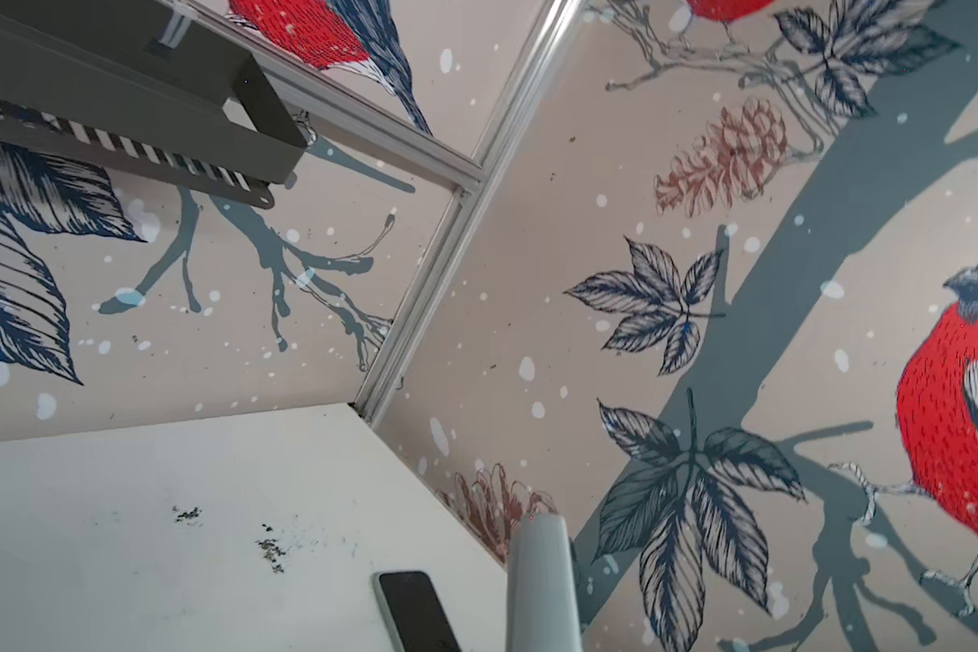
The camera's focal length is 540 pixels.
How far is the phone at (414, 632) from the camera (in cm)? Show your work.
Actual size ~ 6.7 cm
Opposite edges: (393, 642), (446, 619)
Size in pixels = sqrt((446 - 393)**2 + (642 - 619)**2) = 58 px
Depth = focal length * actual size / size in pixels = 540 * 6.7 / 58 = 62.4 cm
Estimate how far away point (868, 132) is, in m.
0.60
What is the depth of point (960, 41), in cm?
55.2
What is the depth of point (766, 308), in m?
0.66
